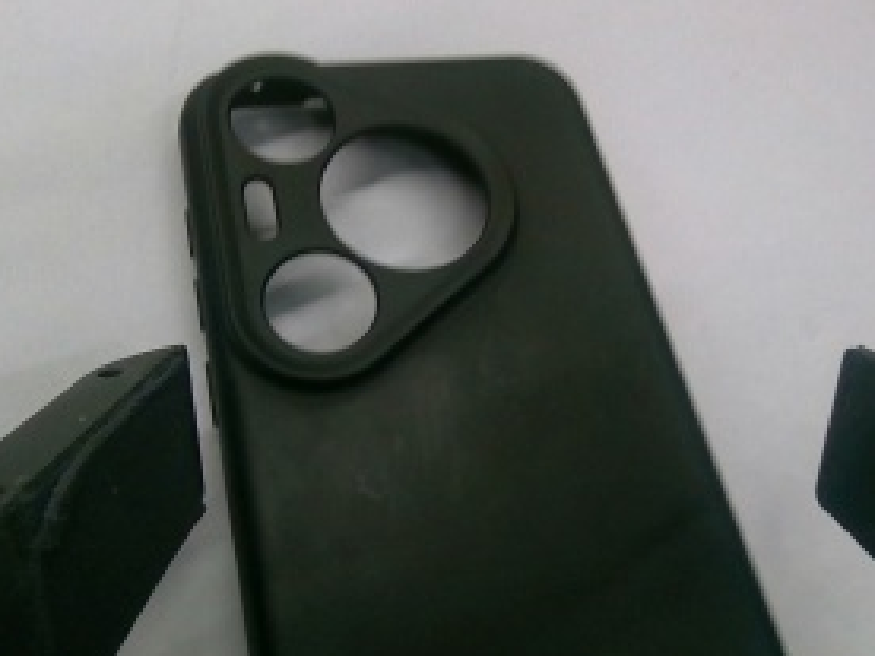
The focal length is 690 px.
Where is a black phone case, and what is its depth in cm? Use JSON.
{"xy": [499, 594], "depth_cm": 10.0}
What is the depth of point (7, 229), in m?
0.116
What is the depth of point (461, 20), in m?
0.153
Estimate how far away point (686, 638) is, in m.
0.102
